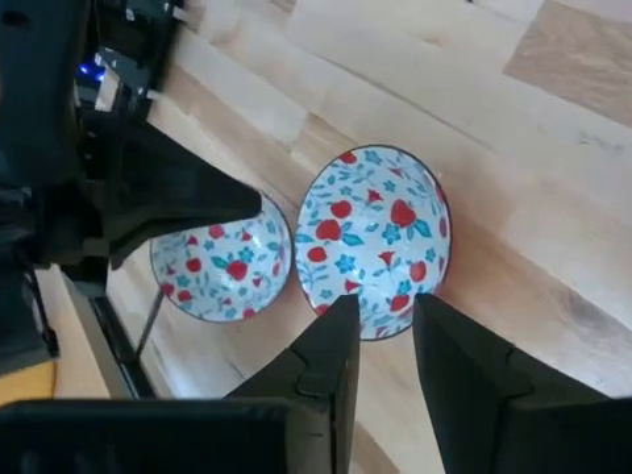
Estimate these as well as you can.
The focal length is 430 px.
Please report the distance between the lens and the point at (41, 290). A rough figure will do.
It's roughly 0.39 m from the lens.
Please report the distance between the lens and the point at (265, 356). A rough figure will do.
It's roughly 0.40 m from the lens.
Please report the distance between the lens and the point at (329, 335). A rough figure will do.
It's roughly 0.08 m from the lens.
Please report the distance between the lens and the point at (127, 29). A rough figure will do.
It's roughly 0.53 m from the lens.
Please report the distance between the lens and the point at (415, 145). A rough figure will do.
It's roughly 0.30 m from the lens.
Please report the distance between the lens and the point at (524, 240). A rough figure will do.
It's roughly 0.24 m from the lens.
